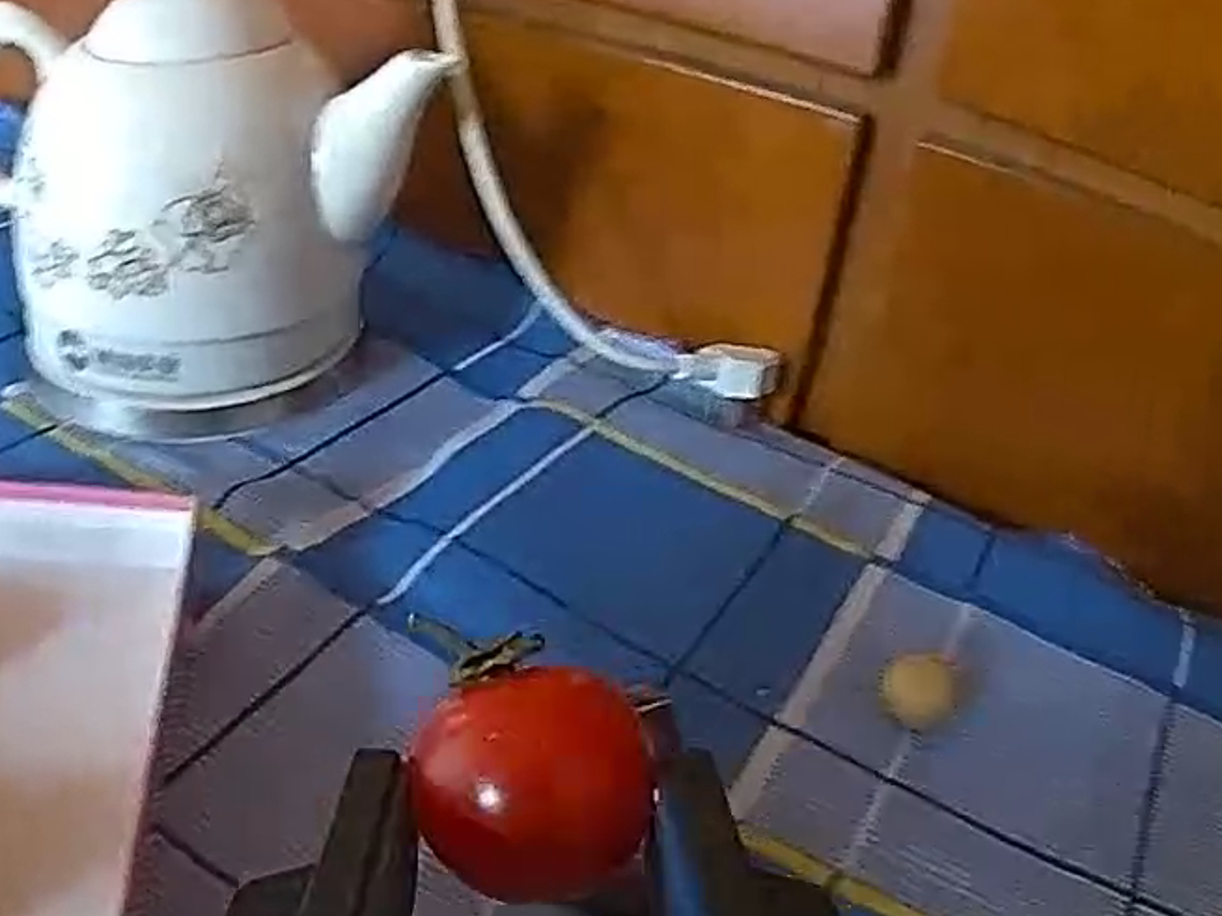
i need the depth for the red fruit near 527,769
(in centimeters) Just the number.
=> 10.8
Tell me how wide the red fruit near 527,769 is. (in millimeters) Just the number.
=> 24
